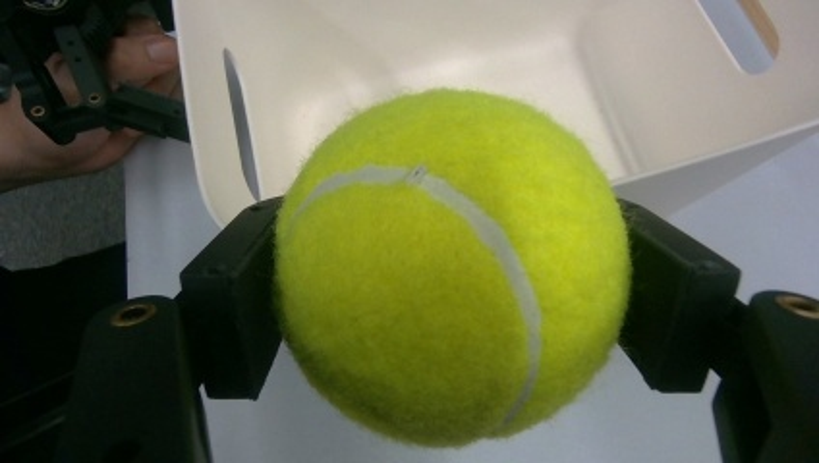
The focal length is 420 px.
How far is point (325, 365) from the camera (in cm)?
7.1
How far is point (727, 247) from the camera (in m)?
0.275
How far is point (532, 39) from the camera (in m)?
0.315
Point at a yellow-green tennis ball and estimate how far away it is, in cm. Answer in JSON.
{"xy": [449, 265], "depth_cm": 6.2}
